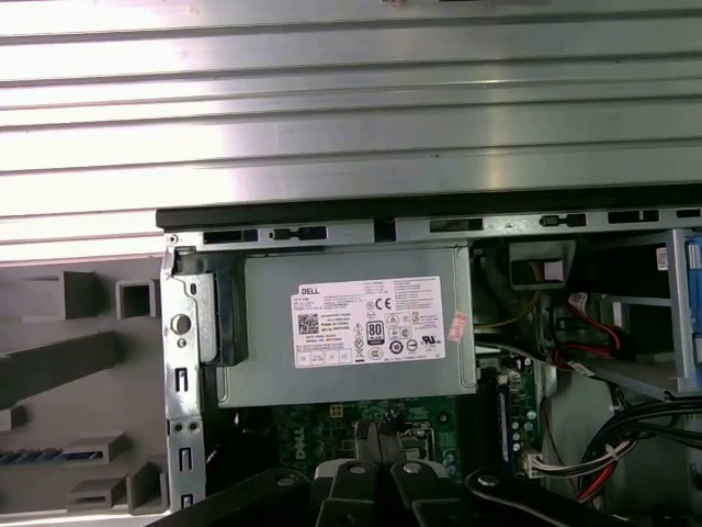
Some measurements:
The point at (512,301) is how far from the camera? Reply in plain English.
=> 37.6 centimeters or so.
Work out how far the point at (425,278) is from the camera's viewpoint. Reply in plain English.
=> I'd estimate 22.4 centimeters.
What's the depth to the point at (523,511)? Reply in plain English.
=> 8.6 centimeters from the camera.
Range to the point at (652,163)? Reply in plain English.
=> Somewhere near 39.1 centimeters.
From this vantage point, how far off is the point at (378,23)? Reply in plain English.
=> 38.9 centimeters.
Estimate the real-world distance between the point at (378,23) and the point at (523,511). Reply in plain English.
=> 40.6 centimeters or so.
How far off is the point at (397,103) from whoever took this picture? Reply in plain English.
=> The point at (397,103) sits about 38.8 centimeters away.
